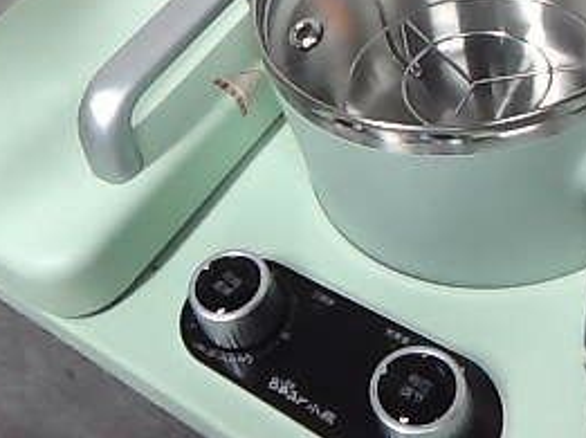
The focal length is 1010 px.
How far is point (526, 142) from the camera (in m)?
0.32
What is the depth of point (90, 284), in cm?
40.8
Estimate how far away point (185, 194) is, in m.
0.43
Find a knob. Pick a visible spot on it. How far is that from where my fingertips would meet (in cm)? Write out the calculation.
Where the fingertips would meet: pixel (266, 321), depth ≈ 12.3 cm
Knob: pixel (236, 299), depth ≈ 38.2 cm
Forward = object depth − fingertip depth = 38.2 − 12.3 = 25.9 cm
Right of the fingertips ≈ -0.9 cm
Down from the fingertips ≈ 5.4 cm
Distance = √(forward² + right² + down²) = √(25.9² + (-0.9)² + 5.4²) = 26.5 cm
